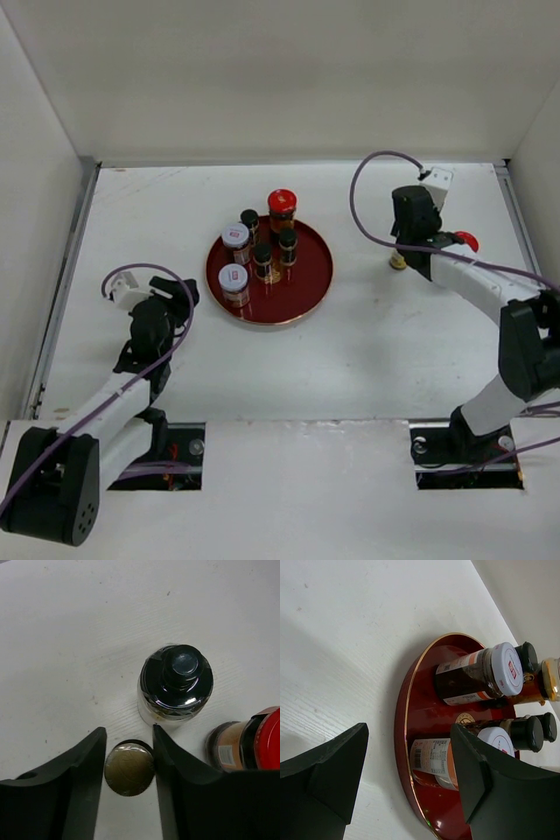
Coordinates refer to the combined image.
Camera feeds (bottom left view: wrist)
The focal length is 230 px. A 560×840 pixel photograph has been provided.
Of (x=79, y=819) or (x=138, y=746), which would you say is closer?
(x=79, y=819)

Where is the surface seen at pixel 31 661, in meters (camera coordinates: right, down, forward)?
(-0.141, -0.050, 0.296)

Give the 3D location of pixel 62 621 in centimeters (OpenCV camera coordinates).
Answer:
(-10.5, -10.6, 30.8)

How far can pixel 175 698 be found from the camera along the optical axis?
170 millimetres

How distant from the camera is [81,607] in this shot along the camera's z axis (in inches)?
12.33

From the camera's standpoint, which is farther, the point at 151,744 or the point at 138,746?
the point at 151,744

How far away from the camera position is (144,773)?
12.5cm

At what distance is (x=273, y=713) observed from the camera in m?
0.148

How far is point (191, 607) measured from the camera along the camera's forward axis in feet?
1.030

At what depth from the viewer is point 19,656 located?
29.7cm

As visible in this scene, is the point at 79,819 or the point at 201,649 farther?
the point at 201,649

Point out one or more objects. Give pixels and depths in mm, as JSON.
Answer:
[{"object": "small yellowish bottle", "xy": [129, 768], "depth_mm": 125}, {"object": "black-capped bottle", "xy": [175, 679], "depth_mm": 160}]

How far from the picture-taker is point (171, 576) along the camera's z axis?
32.4 centimetres

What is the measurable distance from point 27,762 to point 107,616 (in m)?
0.212

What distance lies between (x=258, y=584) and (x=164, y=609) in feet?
0.455

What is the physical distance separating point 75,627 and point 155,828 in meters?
0.268

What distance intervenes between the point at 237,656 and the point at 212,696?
0.065 meters

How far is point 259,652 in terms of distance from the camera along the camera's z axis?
0.300 m
